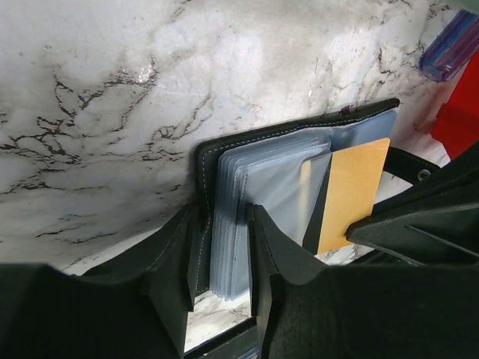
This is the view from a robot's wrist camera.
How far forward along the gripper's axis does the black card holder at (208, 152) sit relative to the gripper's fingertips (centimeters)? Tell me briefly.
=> Around 1.0 centimetres to go.
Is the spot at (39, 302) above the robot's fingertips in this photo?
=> No.
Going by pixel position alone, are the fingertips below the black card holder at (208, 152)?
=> Yes.
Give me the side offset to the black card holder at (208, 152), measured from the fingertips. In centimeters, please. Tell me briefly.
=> Roughly 0.5 centimetres left for the black card holder at (208, 152).
